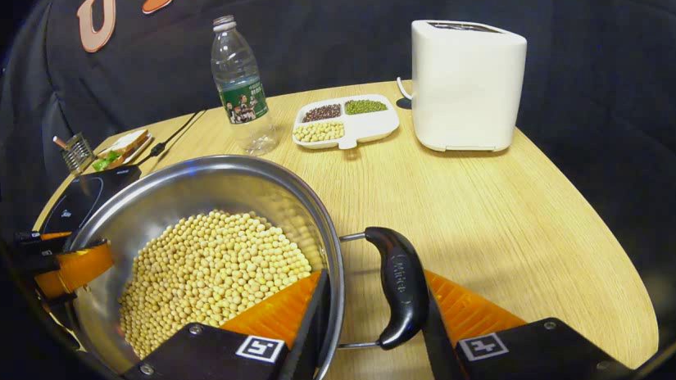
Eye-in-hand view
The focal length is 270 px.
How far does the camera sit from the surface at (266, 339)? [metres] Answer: 0.075
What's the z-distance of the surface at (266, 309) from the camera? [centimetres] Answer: 10.5
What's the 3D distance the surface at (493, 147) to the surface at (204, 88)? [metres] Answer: 0.690
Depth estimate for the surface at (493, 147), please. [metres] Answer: 0.264
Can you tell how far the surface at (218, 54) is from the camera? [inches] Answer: 10.4
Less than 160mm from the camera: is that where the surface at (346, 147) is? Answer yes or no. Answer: no
